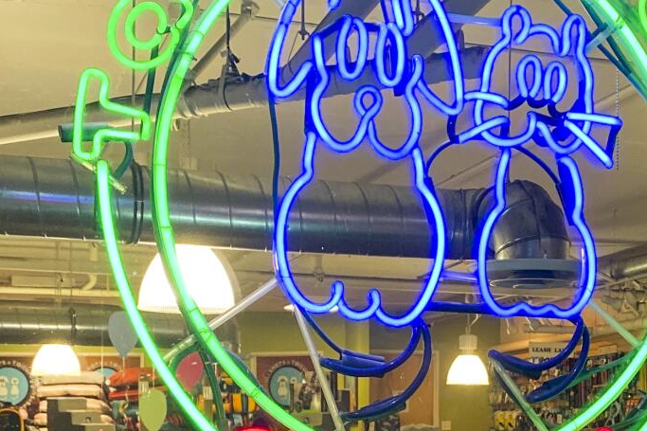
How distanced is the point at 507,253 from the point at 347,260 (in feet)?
1.20

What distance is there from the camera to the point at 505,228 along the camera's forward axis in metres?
2.33

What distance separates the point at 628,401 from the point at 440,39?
878 mm

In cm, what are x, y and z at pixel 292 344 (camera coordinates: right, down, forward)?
(-7, 28, 242)

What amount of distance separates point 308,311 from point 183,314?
0.24 m

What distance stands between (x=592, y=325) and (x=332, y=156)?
27.2 inches

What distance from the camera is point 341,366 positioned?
237cm

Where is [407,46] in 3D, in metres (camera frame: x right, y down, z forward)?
(0.18, -0.35, 2.30)

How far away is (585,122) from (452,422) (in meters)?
0.85

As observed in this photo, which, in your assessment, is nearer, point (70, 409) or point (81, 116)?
point (81, 116)

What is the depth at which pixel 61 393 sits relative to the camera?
2.53 metres

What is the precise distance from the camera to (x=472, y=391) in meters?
2.59

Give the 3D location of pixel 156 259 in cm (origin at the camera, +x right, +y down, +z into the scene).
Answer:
(-32, 8, 213)

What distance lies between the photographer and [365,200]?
8.06 ft

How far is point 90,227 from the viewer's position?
219cm

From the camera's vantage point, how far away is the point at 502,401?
2539 mm

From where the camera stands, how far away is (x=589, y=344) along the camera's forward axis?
242 centimetres

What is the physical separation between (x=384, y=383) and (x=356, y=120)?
576 millimetres

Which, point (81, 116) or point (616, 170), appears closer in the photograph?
point (81, 116)

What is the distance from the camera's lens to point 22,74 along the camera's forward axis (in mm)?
2336
